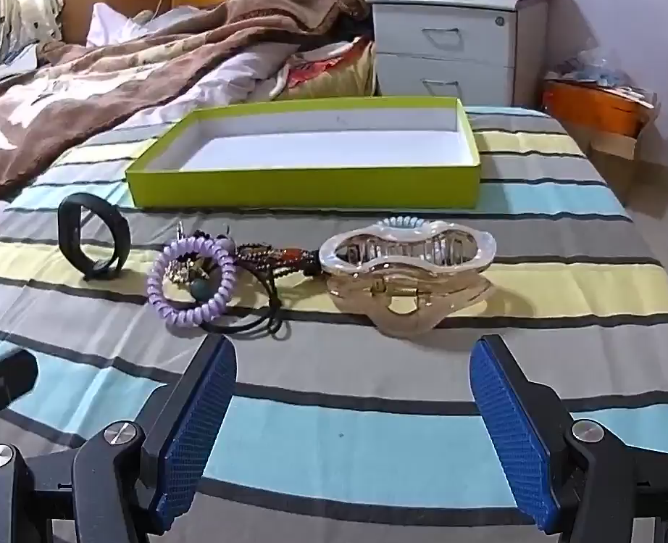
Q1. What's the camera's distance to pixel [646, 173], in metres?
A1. 1.211

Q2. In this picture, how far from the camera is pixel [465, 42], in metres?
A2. 0.949

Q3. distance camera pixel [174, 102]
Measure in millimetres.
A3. 750

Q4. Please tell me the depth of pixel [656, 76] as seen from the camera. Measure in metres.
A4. 1.033

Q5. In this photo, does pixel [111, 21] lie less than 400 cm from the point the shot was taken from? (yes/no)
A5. yes

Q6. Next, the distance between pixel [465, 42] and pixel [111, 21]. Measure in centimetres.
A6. 173.8

